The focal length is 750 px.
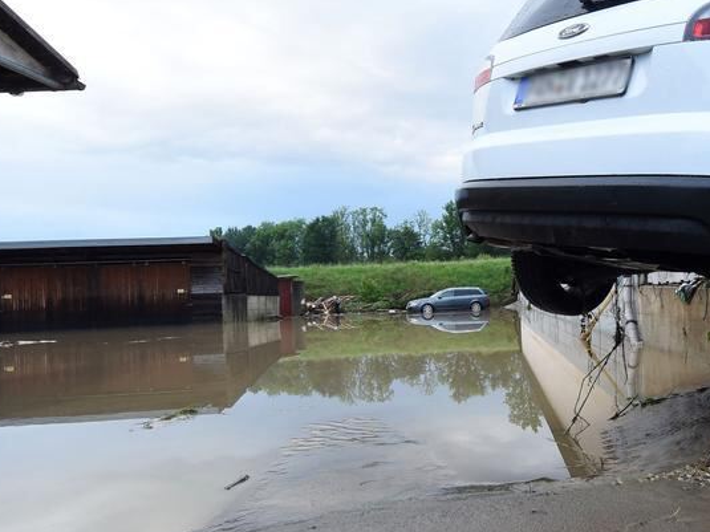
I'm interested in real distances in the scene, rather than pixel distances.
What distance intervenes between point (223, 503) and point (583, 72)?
100.0 inches

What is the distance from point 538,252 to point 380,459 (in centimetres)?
170

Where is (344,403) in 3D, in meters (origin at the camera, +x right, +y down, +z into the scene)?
(-0.07, 1.30, 7.22)

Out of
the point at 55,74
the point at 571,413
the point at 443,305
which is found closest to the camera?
the point at 571,413

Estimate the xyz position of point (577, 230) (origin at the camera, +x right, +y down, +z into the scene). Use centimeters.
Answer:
(82, -13, 267)

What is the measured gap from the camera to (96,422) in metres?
6.41

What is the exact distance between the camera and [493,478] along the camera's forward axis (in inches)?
153

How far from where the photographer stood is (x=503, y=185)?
9.76 feet

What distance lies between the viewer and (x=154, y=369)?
10787mm

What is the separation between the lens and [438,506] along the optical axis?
10.1 ft

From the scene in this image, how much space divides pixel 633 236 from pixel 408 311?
33544 millimetres

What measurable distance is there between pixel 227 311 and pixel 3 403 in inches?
582

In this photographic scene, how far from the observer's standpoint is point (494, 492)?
3265 millimetres

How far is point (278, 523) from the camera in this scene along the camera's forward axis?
315cm

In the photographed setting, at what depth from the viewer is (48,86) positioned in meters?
13.1

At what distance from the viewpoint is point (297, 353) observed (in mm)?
14507

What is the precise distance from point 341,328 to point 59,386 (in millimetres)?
17114

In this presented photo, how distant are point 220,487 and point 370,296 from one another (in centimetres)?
3979

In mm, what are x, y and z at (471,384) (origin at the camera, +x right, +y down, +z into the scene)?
(1389, 1389, 8755)

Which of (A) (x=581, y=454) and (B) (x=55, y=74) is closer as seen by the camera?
(A) (x=581, y=454)

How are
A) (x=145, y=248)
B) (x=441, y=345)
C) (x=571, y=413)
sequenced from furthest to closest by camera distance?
(x=145, y=248)
(x=441, y=345)
(x=571, y=413)

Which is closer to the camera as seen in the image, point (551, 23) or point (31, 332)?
point (551, 23)

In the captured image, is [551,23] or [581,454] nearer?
[551,23]
